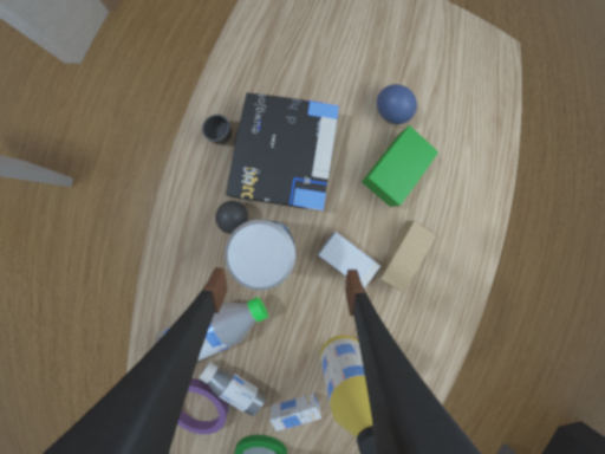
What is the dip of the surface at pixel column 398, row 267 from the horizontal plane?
0 degrees.
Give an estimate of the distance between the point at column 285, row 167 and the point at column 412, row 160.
6.4 inches.
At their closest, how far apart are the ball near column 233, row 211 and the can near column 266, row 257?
0.2 inches.
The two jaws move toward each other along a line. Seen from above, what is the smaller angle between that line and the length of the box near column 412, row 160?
51 degrees.
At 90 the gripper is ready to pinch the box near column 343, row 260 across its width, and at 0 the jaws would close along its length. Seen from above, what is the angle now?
37 degrees.
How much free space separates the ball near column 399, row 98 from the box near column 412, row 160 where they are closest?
0.3 inches.
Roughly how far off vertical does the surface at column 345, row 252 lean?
90 degrees.
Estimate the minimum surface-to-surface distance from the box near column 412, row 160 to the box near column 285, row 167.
1.9 inches.
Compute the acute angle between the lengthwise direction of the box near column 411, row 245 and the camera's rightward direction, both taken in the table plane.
59 degrees.
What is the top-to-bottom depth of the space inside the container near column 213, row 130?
0.9 inches.
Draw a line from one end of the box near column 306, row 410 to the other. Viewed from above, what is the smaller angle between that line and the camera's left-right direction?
21 degrees.
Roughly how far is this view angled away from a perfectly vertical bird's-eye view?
2 degrees.
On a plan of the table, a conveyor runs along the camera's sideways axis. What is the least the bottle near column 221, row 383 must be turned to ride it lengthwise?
37 degrees.
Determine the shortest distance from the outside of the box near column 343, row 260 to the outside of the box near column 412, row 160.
2.9 inches.
